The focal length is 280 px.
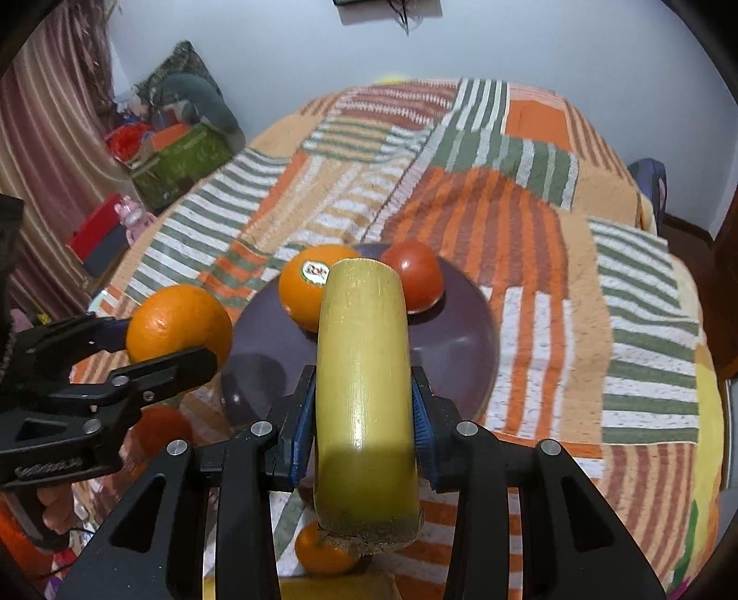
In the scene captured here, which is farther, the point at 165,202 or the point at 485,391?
the point at 165,202

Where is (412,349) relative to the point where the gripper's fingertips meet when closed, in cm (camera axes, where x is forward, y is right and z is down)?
(5.4, 3.2, -0.8)

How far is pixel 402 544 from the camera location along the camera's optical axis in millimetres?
67

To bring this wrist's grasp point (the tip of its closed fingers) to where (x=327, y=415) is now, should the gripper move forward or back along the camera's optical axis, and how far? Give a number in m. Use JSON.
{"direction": "back", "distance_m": 0.041}

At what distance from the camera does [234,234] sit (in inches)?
12.91

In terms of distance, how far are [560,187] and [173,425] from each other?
0.465m

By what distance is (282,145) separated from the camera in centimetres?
39.6

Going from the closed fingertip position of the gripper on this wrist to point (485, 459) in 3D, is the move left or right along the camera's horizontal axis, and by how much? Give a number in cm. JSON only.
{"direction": "right", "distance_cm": 3.2}

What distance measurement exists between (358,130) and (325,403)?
0.421 meters

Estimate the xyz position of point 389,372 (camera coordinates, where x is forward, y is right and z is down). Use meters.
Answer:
(0.093, 0.009, 0.022)

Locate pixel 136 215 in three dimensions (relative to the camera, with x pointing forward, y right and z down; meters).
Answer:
(0.676, -0.727, -0.294)

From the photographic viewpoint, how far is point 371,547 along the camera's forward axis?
6.6 centimetres

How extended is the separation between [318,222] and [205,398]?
190mm

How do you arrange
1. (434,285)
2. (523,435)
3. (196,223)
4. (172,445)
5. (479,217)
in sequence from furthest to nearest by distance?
(196,223) > (479,217) > (434,285) > (523,435) > (172,445)

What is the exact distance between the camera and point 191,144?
42.85 inches

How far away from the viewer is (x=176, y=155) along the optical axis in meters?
1.029

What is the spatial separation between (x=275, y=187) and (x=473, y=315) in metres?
0.316

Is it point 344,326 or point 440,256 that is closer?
point 344,326

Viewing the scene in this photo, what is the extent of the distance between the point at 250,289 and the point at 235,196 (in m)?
0.192

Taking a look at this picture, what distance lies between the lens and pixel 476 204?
26.8 centimetres

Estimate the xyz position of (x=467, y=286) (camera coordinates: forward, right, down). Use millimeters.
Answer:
(189, 74, -13)

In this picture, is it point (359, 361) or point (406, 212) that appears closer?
point (359, 361)

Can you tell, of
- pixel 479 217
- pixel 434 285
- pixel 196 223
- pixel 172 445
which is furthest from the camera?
pixel 196 223

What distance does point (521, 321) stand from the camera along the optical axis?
172mm

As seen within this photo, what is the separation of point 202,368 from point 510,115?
52.8cm

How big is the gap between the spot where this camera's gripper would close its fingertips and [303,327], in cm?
7.5

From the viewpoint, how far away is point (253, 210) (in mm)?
346
